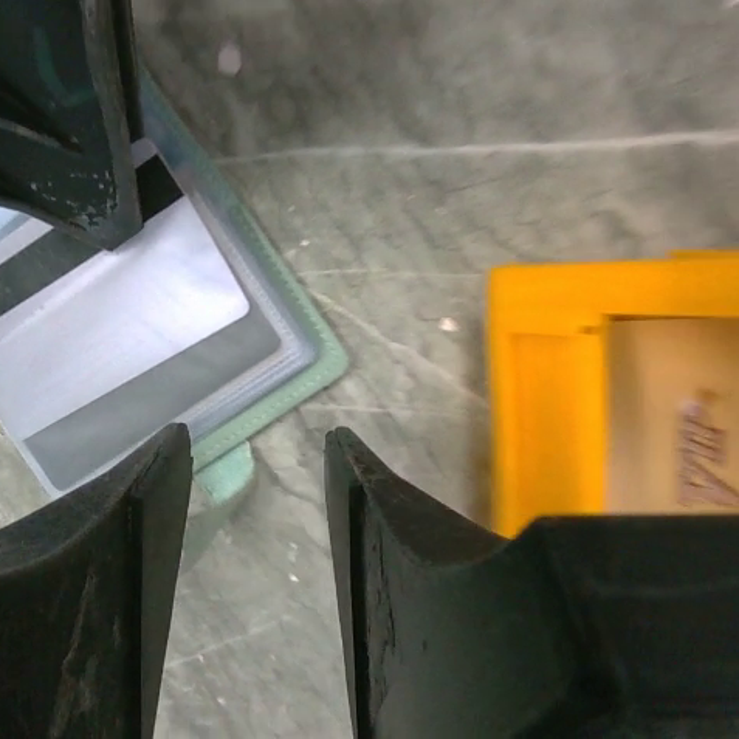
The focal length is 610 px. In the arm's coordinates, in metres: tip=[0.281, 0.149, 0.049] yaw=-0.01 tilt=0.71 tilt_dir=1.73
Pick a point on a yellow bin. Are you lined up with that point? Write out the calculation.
Yellow bin: pixel (628, 363)
Going straight down, the gripper lands at: (286, 397)
Error right in the image ≈ 0.092 m
Error up in the image ≈ 0.015 m
Image right, in the arm's axes = (cos(yaw), sin(yaw)) = (cos(-0.01), sin(-0.01)) = (1.000, -0.010)
Image up, in the arm's axes = (-sin(yaw), cos(yaw)) = (0.010, 1.000)
Move = error right * image right + error up * image up = 0.092 * (1.000, -0.010) + 0.015 * (0.010, 1.000) = (0.092, 0.014) m
Goal = tip + move = (0.281, 0.149) + (0.092, 0.014) = (0.373, 0.163) m
Distance to move = sqrt(0.092^2 + 0.014^2) = 0.093 m
Lined up (within 0.02 m)? 0.093 >= 0.02, so no
